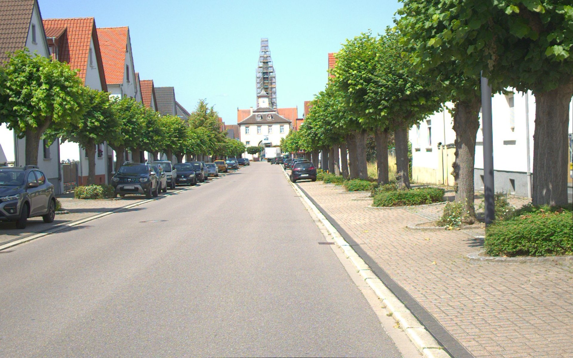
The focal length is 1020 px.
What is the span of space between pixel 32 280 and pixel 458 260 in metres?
5.76

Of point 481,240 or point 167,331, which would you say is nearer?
point 167,331

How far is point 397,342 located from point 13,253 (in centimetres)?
1105

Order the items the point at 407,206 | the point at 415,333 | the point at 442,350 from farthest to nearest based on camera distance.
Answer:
the point at 407,206 > the point at 415,333 > the point at 442,350

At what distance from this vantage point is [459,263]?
13746 mm

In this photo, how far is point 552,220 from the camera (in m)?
13.4

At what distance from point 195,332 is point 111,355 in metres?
1.17

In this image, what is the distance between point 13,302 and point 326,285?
12.0 ft

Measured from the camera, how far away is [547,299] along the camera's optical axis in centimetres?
1013

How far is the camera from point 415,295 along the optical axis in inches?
442

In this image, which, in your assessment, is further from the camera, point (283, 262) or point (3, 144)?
point (3, 144)

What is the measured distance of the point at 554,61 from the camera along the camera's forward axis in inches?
521

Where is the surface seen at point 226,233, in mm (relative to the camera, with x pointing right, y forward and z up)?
(-1161, 20625, -1168)

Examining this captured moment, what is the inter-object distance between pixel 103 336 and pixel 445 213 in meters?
15.9

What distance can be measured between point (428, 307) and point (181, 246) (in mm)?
8178

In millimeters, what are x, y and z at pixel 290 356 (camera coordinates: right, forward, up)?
(43, 7964, -1405)

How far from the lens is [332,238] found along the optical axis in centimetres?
1955

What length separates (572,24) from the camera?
12.5 m

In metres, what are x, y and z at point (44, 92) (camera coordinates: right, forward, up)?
(-7.57, 32.18, 2.58)

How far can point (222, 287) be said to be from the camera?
39.9 feet

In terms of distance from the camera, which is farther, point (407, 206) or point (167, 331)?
point (407, 206)

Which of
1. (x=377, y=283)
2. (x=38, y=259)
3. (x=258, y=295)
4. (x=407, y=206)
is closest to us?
(x=258, y=295)

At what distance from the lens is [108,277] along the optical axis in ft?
43.4
